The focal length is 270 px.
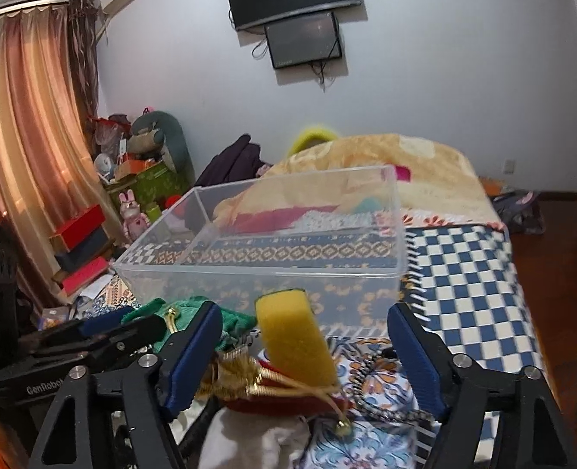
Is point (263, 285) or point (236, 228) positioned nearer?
point (263, 285)

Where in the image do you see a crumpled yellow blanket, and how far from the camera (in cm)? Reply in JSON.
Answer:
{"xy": [375, 151], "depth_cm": 74.7}

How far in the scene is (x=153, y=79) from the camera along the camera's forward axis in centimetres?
152.4

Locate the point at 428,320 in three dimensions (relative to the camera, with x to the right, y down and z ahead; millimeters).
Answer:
(108, 67, 179)

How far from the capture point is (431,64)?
43.73 inches

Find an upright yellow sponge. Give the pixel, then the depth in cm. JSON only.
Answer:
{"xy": [294, 338], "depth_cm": 13.7}

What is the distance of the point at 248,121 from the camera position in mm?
1585

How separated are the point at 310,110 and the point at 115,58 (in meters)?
1.687

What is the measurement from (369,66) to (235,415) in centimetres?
158.9

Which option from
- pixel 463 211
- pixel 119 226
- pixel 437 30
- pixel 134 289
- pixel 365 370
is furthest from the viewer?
pixel 119 226

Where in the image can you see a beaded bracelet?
(359, 385)

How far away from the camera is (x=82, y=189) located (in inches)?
56.48

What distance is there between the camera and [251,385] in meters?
0.100

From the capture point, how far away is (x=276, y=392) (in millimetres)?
99

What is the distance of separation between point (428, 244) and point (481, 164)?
1.585 metres

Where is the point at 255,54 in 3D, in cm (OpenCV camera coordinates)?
(-21.1, -107.7, 133.2)

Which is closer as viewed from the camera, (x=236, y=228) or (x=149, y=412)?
(x=149, y=412)

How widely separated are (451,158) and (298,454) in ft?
2.752

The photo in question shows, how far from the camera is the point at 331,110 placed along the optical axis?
4.686 feet

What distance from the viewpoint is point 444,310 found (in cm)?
18.2
